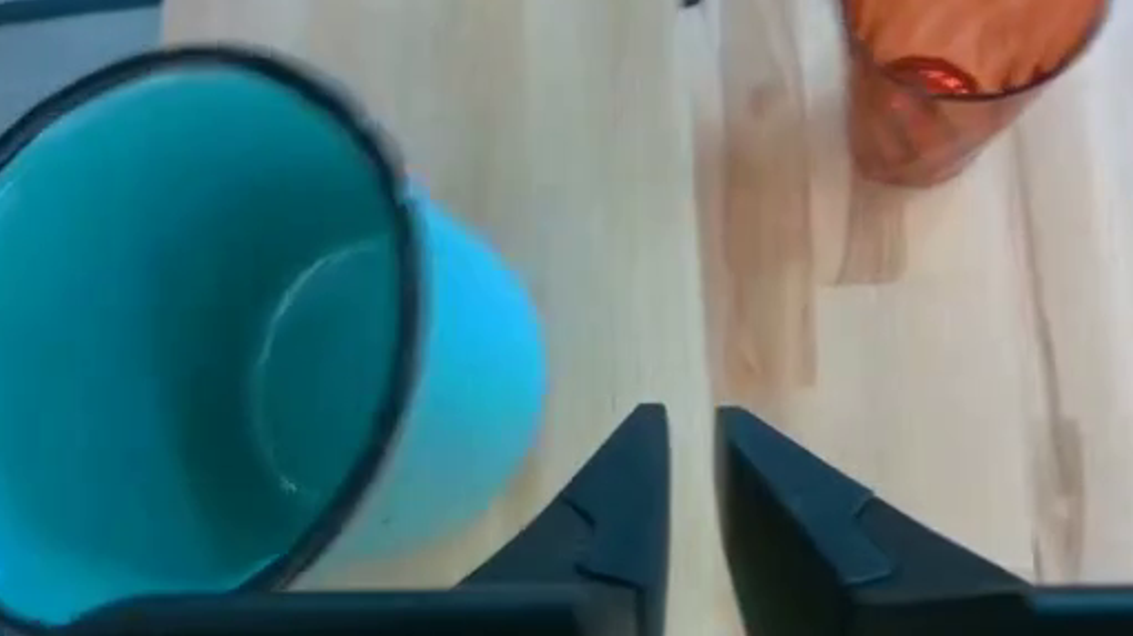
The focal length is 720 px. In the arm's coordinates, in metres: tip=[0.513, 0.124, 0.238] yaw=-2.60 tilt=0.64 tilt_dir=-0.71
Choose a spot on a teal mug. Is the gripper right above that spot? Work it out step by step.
Teal mug: at (158, 337)
Going straight down, the gripper lands at: (778, 477)
Offset right in the image ≈ -0.144 m
Offset up in the image ≈ 0.028 m
Image right, in the arm's axes = (cos(yaw), sin(yaw)) = (cos(-2.60), sin(-2.60)) = (-0.857, -0.516)
Image up, in the arm's axes = (-sin(yaw), cos(yaw)) = (0.516, -0.857)
Move = offset right × image right + offset up × image up = -0.144 × (-0.857, -0.516) + 0.028 × (0.516, -0.857) = (0.138, 0.050) m
Goal = tip + move = (0.513, 0.124) + (0.138, 0.050) = (0.651, 0.174) m
Length of the move = √(0.138² + 0.050²) = 0.147 m
Lined up (within 0.02 m)? 0.147 ≥ 0.02, so no
